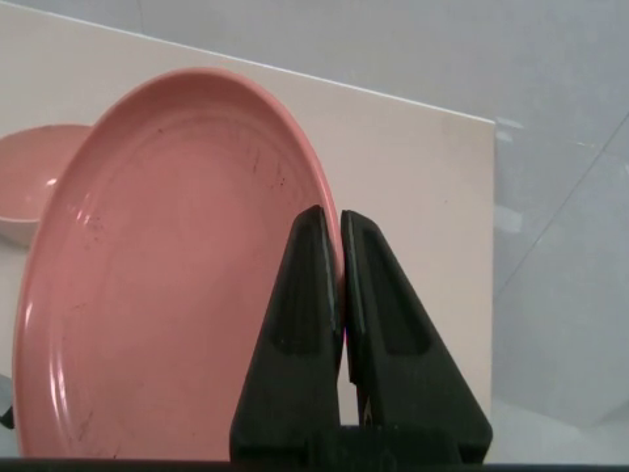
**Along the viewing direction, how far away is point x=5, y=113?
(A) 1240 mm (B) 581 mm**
(B) 581 mm

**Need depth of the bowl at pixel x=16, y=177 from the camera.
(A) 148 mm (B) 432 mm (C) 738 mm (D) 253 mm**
(B) 432 mm

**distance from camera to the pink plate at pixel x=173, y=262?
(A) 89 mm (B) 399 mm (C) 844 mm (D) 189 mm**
(D) 189 mm

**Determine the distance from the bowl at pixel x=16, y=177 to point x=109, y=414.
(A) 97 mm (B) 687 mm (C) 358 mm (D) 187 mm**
(C) 358 mm

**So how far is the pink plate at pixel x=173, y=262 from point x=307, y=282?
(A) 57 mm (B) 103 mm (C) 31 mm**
(B) 103 mm

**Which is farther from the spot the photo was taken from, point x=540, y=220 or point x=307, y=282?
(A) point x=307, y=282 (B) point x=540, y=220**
(B) point x=540, y=220

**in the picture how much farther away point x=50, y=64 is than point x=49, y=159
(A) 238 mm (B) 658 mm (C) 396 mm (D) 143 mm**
(A) 238 mm

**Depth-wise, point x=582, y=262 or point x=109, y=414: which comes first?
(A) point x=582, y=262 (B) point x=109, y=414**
(B) point x=109, y=414

